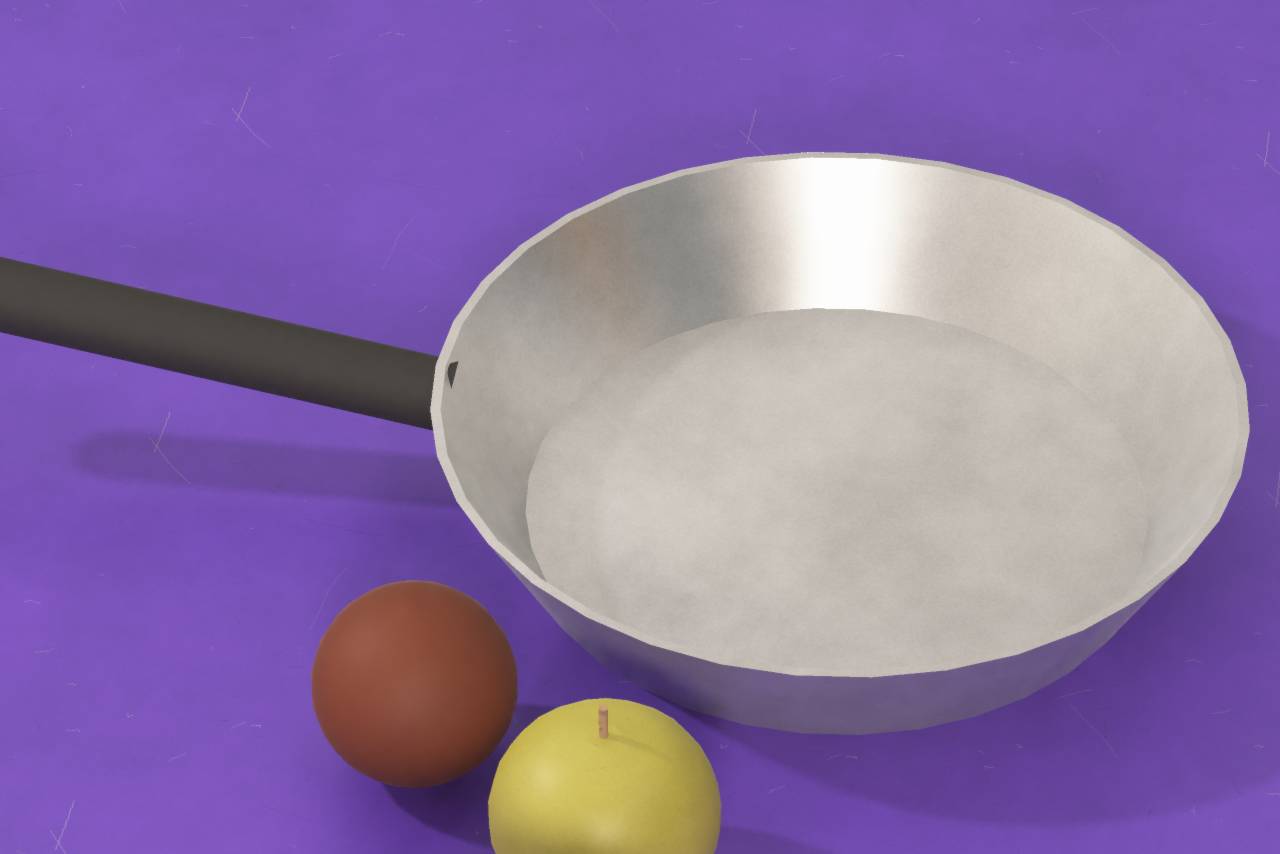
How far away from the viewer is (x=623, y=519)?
1.394 m

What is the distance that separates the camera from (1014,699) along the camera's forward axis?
1.336 m

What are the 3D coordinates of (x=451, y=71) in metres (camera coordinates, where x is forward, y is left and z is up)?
(1.575, 0.064, 0.120)

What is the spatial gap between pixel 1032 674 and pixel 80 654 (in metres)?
0.276

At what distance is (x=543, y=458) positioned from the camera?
141.6 cm

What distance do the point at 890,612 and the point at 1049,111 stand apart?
25.9 cm

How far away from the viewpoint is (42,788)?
1.314 meters

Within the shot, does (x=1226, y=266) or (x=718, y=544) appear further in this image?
(x=1226, y=266)

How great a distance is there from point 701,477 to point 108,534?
17.8 cm

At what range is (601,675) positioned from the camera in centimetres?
134.8

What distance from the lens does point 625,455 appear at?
4.648 feet

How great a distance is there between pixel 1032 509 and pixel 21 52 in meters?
0.407

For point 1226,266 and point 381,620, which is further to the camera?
point 1226,266

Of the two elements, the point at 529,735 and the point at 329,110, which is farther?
the point at 329,110

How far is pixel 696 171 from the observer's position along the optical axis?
57.37 inches

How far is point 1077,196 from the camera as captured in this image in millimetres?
1520

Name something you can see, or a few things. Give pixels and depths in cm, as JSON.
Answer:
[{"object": "ball", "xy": [414, 684], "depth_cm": 127.5}]

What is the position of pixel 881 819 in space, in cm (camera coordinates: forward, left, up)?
(130.3, -6.7, -10.9)
